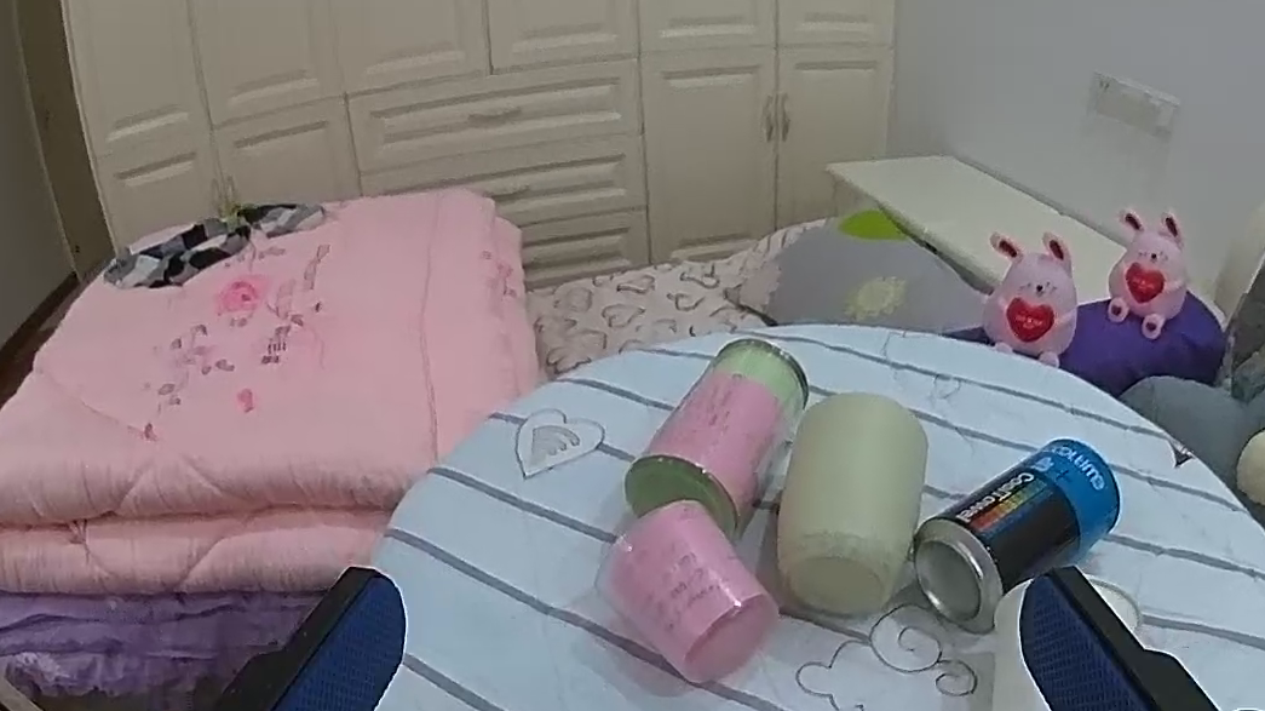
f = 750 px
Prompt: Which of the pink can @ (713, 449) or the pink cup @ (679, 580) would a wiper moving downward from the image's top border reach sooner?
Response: The pink can.

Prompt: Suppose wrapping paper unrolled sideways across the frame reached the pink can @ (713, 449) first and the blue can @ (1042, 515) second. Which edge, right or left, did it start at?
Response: Left.

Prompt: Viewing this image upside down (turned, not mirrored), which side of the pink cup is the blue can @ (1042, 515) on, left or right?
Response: Left.

